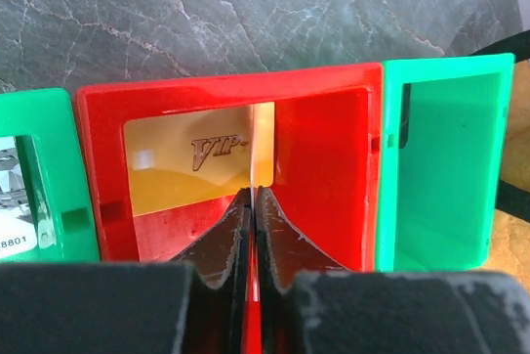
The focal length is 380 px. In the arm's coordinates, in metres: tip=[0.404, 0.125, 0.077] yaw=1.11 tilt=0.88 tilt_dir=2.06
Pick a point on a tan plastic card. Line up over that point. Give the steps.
Tan plastic card: at (186, 157)
Where the gripper would land: (194, 173)
Error right in the image ~ -0.003 m
Error up in the image ~ 0.009 m
Image right, in the arm's axes = (cos(yaw), sin(yaw)) = (cos(1.11), sin(1.11)) = (0.445, 0.896)
Image up, in the arm's axes = (-sin(yaw), cos(yaw)) = (-0.896, 0.445)
Move = error right * image right + error up * image up = -0.003 * (0.445, 0.896) + 0.009 * (-0.896, 0.445) = (-0.009, 0.001) m
Target = tip + move = (0.404, 0.125) + (-0.009, 0.001) = (0.395, 0.126) m
Distance to move = sqrt((-0.009)**2 + 0.001**2) = 0.009 m
Lined up already (within 0.02 m)? 0.009 < 0.02, so yes
